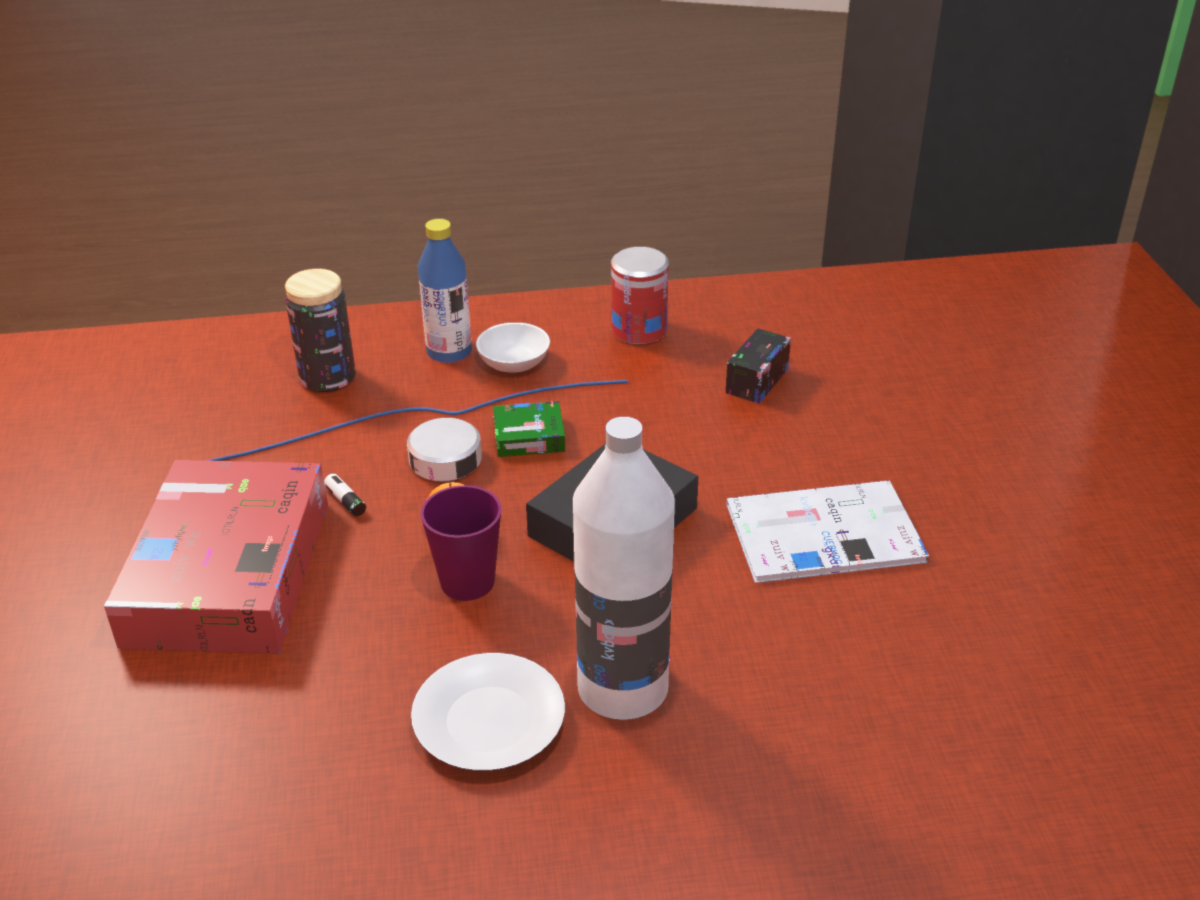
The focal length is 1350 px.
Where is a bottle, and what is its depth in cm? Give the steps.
Position in the image: (444, 296)
Edge pixels: (437, 219), (449, 361)
Apparent size = sqrt((449 - 437)**2 + (361 - 219)**2) = 143 px
Actual size ~ 19.0 cm
Depth = focal length * actual size / apparent size = 1350 * 19.0 / 143 = 179.4 cm
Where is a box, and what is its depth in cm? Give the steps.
Position in the image: (529, 429)
Edge pixels: (495, 431), (563, 426)
Apparent size = sqrt((563 - 495)**2 + (431 - 426)**2) = 68 px
Actual size ~ 8.0 cm
Depth = focal length * actual size / apparent size = 1350 * 8.0 / 68 = 158.8 cm
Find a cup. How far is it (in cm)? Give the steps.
Position in the image: (463, 554)
Edge pixels: (461, 485), (461, 600)
Apparent size = 600 - 485 = 115 px
Actual size ~ 11.9 cm
Depth = focal length * actual size / apparent size = 1350 * 11.9 / 115 = 139.7 cm
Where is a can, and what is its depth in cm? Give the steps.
Position in the image: (639, 295)
Edge pixels: (640, 247), (640, 344)
Apparent size = 344 - 247 = 97 px
Actual size ~ 12.6 cm
Depth = focal length * actual size / apparent size = 1350 * 12.6 / 97 = 175.4 cm
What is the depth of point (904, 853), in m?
1.15
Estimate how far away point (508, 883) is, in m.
1.13
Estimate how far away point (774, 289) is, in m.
1.89
